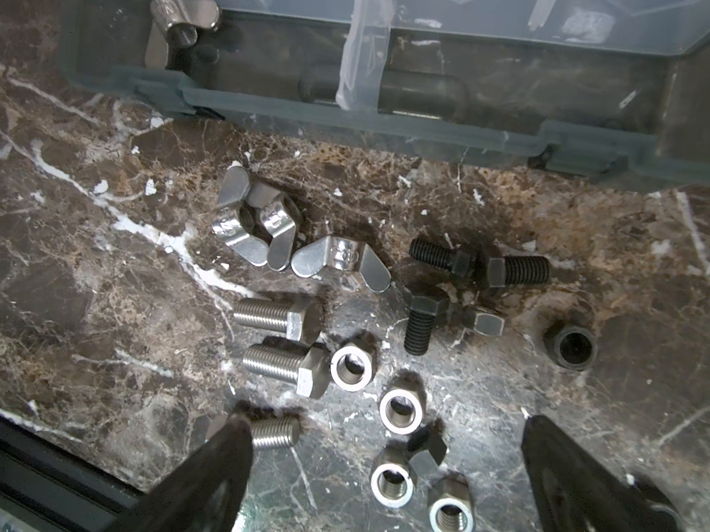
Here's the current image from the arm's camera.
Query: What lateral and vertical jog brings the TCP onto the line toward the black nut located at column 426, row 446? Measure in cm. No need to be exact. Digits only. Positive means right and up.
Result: [+2, -6]
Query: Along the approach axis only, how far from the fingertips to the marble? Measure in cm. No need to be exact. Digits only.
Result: 11
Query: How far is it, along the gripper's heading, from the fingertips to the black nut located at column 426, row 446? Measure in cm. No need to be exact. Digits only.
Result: 4
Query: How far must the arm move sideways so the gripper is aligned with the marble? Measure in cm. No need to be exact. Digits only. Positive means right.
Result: -20
